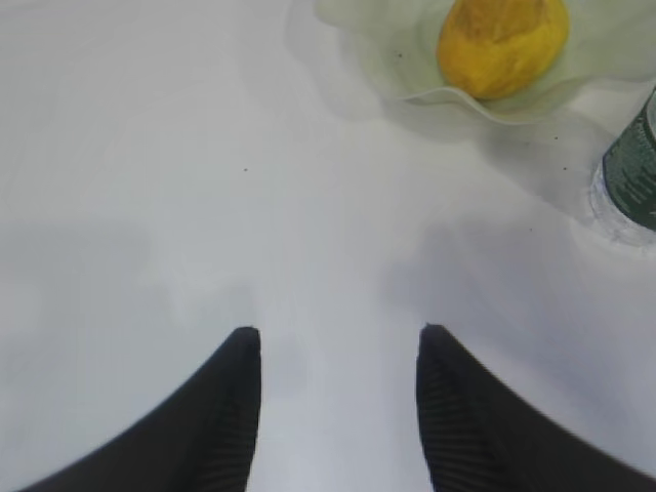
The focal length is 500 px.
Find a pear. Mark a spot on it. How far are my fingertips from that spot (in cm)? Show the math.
Where the fingertips would meet: at (338, 362), depth ≈ 12.0 cm
Pear: at (502, 42), depth ≈ 27.5 cm
Ahead = object depth − fingertip depth = 27.5 − 12.0 = 15.5 cm
Right of the fingertips ≈ 9.2 cm
Down from the fingertips ≈ -13.3 cm
Straight-line distance = √(ahead² + right² + down²) = √(15.5² + 9.2² + (-13.3)²) = 22.4 cm
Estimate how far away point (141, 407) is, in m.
0.281
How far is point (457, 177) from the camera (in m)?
0.309
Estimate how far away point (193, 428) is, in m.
0.076
